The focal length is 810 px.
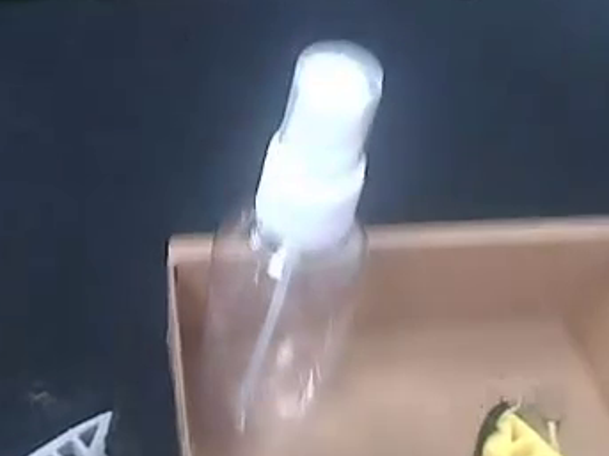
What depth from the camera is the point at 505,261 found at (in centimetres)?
27.0

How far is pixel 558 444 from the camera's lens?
10.87 inches

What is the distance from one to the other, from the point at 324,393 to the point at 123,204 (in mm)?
104

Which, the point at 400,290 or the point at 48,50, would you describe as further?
the point at 48,50

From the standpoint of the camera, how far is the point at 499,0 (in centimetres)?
41.0

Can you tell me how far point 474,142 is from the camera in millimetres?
354

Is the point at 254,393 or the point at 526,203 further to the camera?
the point at 526,203

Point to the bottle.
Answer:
(286, 286)

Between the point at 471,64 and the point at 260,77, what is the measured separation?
0.097m

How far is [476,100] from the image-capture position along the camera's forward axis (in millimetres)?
369

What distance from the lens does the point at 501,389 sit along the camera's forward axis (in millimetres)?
284

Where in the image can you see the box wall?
[192, 455]

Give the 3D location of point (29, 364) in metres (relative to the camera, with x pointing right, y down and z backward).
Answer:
(-0.091, 0.045, -0.258)

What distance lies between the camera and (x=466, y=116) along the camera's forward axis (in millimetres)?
362

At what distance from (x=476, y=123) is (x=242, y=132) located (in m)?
0.101

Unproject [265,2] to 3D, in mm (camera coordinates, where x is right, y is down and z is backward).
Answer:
(-19, -105, -385)

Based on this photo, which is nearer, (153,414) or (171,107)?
(153,414)

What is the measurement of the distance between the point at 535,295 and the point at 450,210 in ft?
0.180

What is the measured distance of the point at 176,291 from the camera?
0.248 m
